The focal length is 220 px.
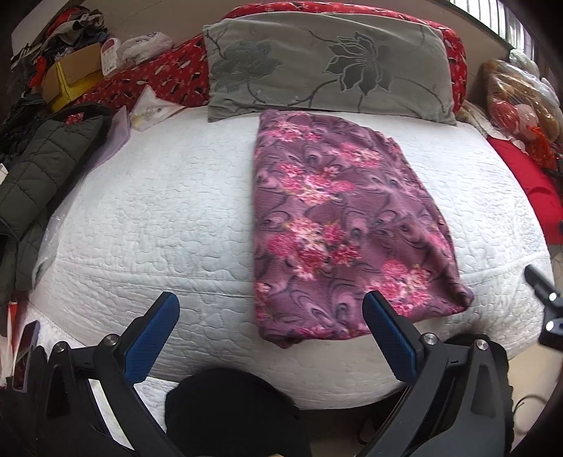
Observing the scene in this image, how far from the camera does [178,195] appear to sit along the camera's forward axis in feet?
0.990

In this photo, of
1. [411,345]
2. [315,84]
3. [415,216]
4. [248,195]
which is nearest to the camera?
[411,345]

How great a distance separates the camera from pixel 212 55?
38.7 centimetres

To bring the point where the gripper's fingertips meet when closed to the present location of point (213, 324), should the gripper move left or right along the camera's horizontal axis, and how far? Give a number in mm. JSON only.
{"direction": "left", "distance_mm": 62}

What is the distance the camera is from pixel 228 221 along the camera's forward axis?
26.8 centimetres

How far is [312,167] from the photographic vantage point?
0.807 ft

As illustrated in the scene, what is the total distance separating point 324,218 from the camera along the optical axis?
0.663 feet

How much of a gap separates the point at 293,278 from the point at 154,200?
0.847 feet

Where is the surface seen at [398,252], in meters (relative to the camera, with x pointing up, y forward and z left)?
(-0.019, 0.180, -0.116)

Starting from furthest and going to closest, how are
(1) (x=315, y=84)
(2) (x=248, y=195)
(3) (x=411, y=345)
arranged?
(1) (x=315, y=84)
(2) (x=248, y=195)
(3) (x=411, y=345)

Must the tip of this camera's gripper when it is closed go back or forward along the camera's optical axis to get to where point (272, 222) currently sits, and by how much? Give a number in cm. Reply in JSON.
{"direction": "forward", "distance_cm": 7.1}

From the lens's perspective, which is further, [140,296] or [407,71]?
[407,71]

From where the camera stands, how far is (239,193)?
0.289 metres

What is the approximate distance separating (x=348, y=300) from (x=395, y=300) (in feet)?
0.144

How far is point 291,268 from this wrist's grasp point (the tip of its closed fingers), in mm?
53

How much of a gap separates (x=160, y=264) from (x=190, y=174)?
15.8 cm

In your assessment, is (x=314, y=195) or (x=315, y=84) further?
(x=315, y=84)

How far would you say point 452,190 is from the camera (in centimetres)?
25.4

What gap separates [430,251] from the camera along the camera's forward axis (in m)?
0.170

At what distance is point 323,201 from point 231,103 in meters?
0.358

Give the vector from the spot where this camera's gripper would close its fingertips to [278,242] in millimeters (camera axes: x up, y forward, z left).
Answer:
(26, 60, -4)

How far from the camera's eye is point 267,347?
0.185 metres

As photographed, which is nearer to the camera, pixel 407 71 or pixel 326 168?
pixel 326 168

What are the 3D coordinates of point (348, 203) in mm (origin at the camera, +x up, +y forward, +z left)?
(29, 206, -74)

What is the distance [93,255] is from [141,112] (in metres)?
0.515

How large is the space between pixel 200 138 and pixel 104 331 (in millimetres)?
380

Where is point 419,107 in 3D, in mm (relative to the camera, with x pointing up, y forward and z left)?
(321, 393, -373)
